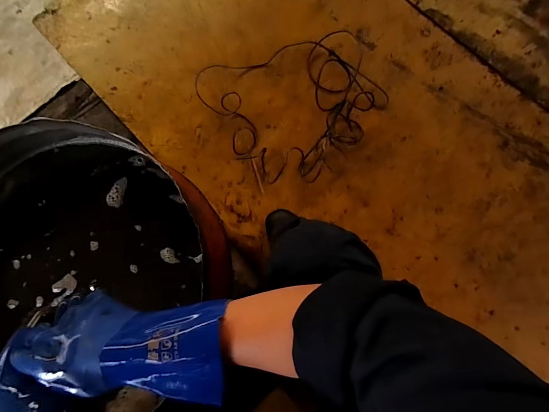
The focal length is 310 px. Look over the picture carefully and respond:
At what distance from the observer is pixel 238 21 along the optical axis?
3.054 ft

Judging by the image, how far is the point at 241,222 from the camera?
2.804 ft

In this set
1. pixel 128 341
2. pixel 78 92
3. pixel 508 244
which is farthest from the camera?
pixel 78 92

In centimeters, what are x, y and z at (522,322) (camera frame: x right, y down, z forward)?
(61.1, 28.6, 76.4)

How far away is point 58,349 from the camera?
29.6 centimetres

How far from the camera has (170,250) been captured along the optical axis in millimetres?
568

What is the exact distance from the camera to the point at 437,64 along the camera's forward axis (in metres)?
0.87

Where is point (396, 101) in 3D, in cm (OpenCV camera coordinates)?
(33.9, -29.2, 86.1)

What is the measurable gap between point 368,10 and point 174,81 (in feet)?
2.01

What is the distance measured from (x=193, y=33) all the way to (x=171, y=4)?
5.38 inches

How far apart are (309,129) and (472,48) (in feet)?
1.67

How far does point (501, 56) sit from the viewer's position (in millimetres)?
857

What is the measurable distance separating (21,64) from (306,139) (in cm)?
97.4

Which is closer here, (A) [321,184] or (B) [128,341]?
(B) [128,341]

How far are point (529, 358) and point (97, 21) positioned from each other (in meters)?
1.56

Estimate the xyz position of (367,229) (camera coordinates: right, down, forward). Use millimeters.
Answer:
(247, 61, 823)

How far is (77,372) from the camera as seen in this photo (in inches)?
11.33

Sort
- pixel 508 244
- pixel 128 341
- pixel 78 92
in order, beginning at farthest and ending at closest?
1. pixel 78 92
2. pixel 508 244
3. pixel 128 341

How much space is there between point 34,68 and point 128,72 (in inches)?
13.02

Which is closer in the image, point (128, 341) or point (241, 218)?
point (128, 341)

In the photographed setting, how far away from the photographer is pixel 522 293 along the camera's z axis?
77.4 centimetres

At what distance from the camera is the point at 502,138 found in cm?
84.1
